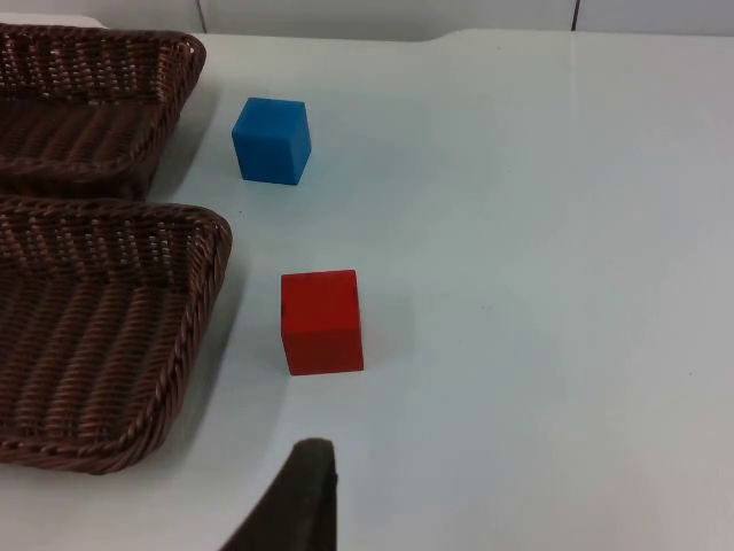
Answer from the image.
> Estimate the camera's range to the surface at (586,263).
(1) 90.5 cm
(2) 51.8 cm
(2) 51.8 cm
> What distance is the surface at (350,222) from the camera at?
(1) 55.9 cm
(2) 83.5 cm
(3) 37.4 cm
(1) 55.9 cm
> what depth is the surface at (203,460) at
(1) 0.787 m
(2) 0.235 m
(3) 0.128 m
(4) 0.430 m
(4) 0.430 m
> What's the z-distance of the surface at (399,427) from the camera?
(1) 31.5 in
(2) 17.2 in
(2) 17.2 in
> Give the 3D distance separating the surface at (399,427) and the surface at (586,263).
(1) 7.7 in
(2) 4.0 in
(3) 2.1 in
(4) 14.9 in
(1) 7.7 in
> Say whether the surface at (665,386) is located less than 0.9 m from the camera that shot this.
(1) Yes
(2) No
(1) Yes
